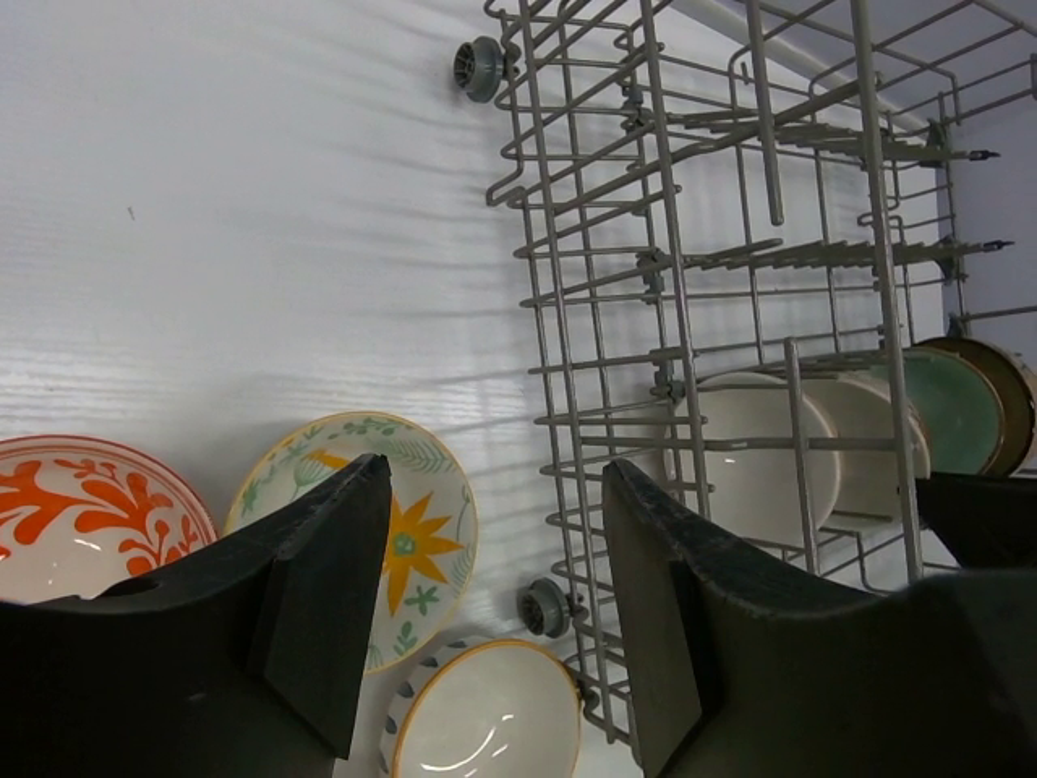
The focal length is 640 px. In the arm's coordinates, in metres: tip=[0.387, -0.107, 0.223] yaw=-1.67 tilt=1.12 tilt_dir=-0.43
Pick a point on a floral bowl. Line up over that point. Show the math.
Floral bowl: pixel (433, 527)
Going straight down, the gripper lands at: (298, 474)
Error right in the image ~ 0.068 m
Error up in the image ~ -0.028 m
Image right, in the arm's axes = (cos(yaw), sin(yaw)) = (cos(-1.67), sin(-1.67)) = (-0.099, -0.995)
Image up, in the arm's axes = (-sin(yaw), cos(yaw)) = (0.995, -0.099)
Move = error right * image right + error up * image up = 0.068 * (-0.099, -0.995) + (-0.028) * (0.995, -0.099) = (-0.035, -0.065) m
New position = tip + move = (0.387, -0.107) + (-0.035, -0.065) = (0.352, -0.172) m
Distance to move = sqrt((-0.035)**2 + (-0.065)**2) = 0.074 m
Lined up before moving (within 0.02 m)? 0.074 >= 0.02, so no
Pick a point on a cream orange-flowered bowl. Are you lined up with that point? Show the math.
Cream orange-flowered bowl: pixel (94, 514)
Going straight down, the gripper lands at: (298, 474)
Error right in the image ~ -0.082 m
Error up in the image ~ -0.016 m
Image right, in the arm's axes = (cos(yaw), sin(yaw)) = (cos(-1.67), sin(-1.67)) = (-0.099, -0.995)
Image up, in the arm's axes = (-sin(yaw), cos(yaw)) = (0.995, -0.099)
Move = error right * image right + error up * image up = -0.082 * (-0.099, -0.995) + (-0.016) * (0.995, -0.099) = (-0.008, 0.083) m
New position = tip + move = (0.387, -0.107) + (-0.008, 0.083) = (0.379, -0.024) m
Distance to move = sqrt((-0.008)**2 + 0.083**2) = 0.083 m
Lined up (within 0.02 m)? 0.083 >= 0.02, so no
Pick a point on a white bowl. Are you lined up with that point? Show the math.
White bowl: pixel (488, 709)
Going straight down, the gripper lands at: (298, 474)
Error right in the image ~ 0.108 m
Error up in the image ~ -0.131 m
Image right, in the arm's axes = (cos(yaw), sin(yaw)) = (cos(-1.67), sin(-1.67)) = (-0.099, -0.995)
Image up, in the arm's axes = (-sin(yaw), cos(yaw)) = (0.995, -0.099)
Move = error right * image right + error up * image up = 0.108 * (-0.099, -0.995) + (-0.131) * (0.995, -0.099) = (-0.141, -0.094) m
New position = tip + move = (0.387, -0.107) + (-0.141, -0.094) = (0.246, -0.201) m
Distance to move = sqrt((-0.141)**2 + (-0.094)**2) = 0.169 m
Lined up (within 0.02 m)? 0.169 >= 0.02, so no
